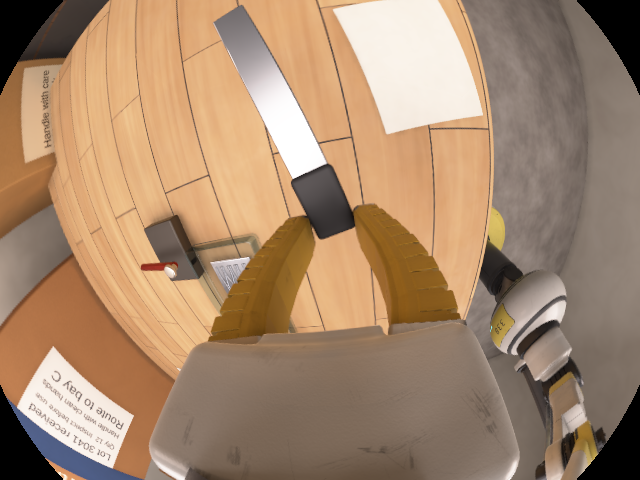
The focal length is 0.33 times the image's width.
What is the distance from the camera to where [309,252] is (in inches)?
6.07

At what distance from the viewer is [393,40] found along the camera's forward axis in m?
0.193

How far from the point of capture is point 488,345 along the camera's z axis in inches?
67.59

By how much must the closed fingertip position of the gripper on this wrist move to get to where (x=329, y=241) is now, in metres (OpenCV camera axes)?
(0.005, 0.012, 0.190)

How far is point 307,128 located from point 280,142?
0.022m

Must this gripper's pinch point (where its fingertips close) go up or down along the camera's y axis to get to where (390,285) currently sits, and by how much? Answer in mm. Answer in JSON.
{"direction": "down", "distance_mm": 27}

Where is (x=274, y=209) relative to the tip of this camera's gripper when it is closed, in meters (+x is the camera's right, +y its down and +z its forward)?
(-0.085, -0.040, 0.169)

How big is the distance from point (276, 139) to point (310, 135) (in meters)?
0.025

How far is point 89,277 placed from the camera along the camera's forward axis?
1.747 ft

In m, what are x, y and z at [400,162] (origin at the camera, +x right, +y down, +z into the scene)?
(0.120, -0.116, 0.286)

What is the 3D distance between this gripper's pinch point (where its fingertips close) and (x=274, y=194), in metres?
0.189

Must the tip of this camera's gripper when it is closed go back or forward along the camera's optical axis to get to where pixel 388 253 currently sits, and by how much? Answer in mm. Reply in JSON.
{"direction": "back", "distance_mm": 72}

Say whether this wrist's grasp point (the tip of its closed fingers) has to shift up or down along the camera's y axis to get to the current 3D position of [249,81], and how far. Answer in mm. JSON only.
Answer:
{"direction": "up", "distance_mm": 109}

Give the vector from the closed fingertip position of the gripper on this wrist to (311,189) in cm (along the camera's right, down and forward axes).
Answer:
(-1.7, -2.8, -1.6)

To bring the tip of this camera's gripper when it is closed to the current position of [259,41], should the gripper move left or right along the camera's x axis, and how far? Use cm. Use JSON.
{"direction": "left", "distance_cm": 5.7}

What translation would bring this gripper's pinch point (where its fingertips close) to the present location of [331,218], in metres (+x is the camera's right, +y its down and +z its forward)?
(-0.002, -0.007, -0.007)

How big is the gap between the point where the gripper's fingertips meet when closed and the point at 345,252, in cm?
20.4

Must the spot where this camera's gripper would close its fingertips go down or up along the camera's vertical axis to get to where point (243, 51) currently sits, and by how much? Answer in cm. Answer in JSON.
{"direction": "up", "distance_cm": 13.5}

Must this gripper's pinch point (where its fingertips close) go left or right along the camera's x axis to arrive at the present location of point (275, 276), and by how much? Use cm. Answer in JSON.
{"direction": "left", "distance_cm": 3.3}

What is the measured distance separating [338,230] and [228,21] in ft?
0.671
